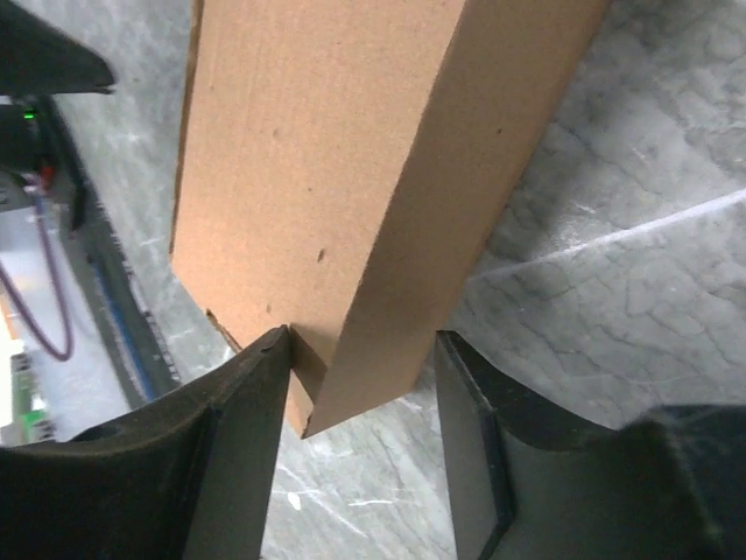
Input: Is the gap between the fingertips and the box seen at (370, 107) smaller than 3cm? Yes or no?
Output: no
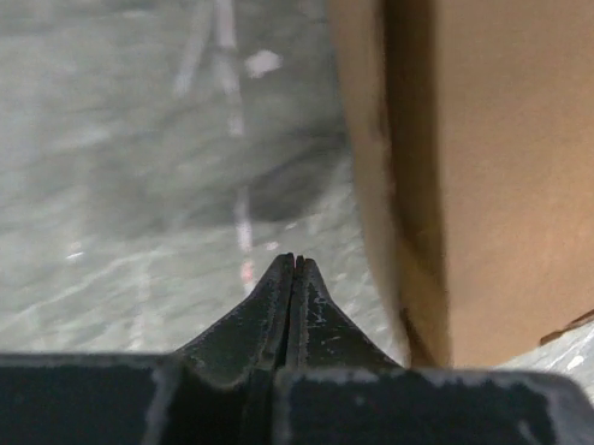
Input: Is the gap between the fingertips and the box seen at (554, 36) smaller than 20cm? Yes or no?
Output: yes
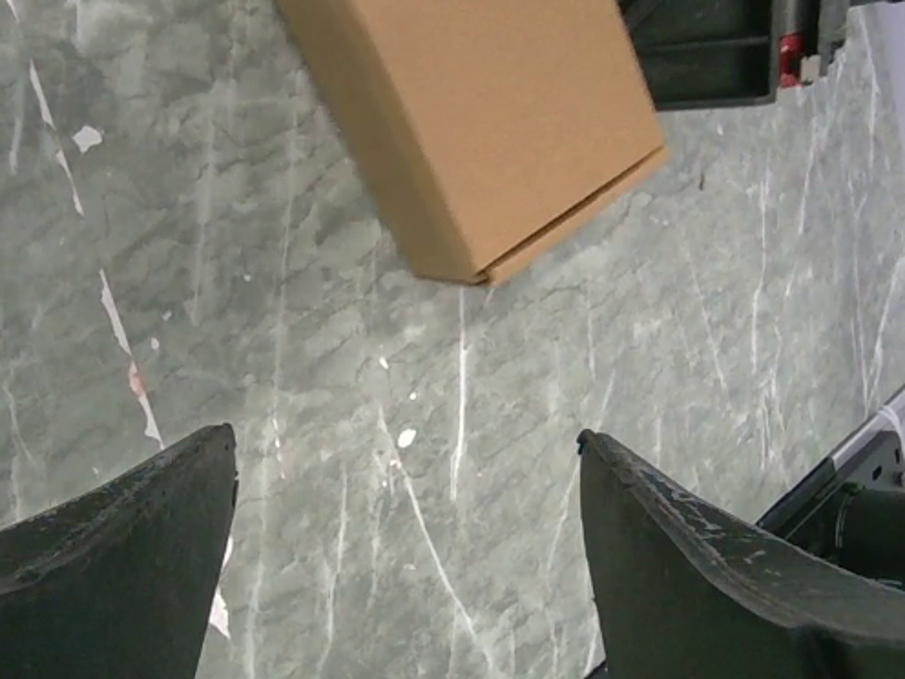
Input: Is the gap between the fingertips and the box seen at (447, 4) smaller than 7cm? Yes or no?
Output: no
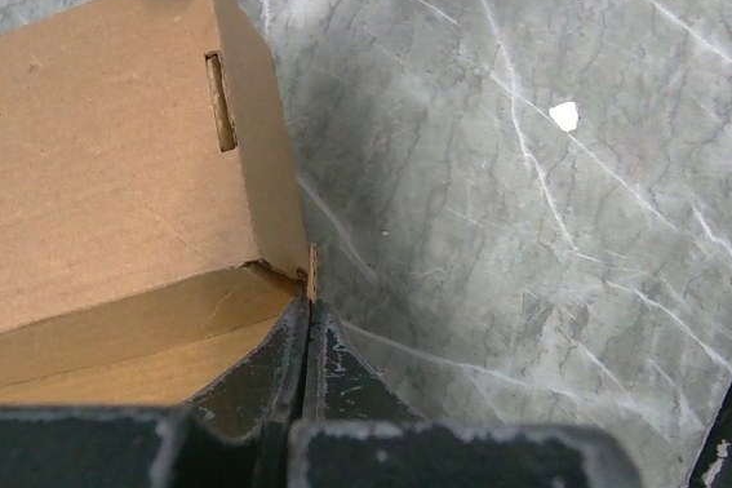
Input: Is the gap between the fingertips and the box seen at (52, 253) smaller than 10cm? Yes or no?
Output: yes
